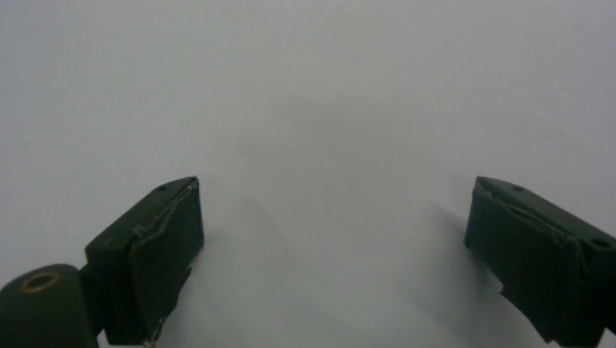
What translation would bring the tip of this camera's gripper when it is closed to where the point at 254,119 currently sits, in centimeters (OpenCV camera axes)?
(-3.0, -2.9, 1.7)

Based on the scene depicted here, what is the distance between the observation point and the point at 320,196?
110mm

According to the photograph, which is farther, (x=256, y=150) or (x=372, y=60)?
(x=372, y=60)

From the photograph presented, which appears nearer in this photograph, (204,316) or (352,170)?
(204,316)

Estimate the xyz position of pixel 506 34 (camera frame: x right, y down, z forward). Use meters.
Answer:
(0.101, -0.071, 0.159)

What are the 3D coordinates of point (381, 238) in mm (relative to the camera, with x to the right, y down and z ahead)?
(24, 21, 102)

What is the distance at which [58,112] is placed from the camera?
0.132 meters

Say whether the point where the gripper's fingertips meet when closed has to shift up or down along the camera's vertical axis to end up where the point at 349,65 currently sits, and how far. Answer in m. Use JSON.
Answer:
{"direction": "up", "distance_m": 0.057}

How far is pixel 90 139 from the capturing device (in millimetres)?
124

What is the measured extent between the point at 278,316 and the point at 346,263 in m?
0.025

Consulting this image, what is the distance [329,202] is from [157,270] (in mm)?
59

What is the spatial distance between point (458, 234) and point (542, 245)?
43 mm

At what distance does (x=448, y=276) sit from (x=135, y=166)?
114mm

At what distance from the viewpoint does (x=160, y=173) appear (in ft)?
0.379

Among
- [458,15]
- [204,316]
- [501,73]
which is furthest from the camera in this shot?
[458,15]

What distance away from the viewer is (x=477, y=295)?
0.302 ft

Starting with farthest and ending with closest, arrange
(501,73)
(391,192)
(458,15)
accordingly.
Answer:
(458,15), (501,73), (391,192)

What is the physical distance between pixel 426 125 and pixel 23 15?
0.217 m

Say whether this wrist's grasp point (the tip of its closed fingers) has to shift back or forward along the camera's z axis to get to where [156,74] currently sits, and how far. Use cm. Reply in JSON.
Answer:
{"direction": "forward", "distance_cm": 3.2}

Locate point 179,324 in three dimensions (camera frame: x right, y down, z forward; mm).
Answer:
(-36, 42, 88)

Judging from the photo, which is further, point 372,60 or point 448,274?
point 372,60

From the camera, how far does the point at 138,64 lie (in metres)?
0.148

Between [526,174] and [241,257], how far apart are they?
0.343ft

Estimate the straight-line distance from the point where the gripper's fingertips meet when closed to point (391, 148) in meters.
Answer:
0.030

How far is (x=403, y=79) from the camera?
142 mm

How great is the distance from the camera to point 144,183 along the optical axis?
11.3 centimetres

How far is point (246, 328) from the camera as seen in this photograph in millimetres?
88
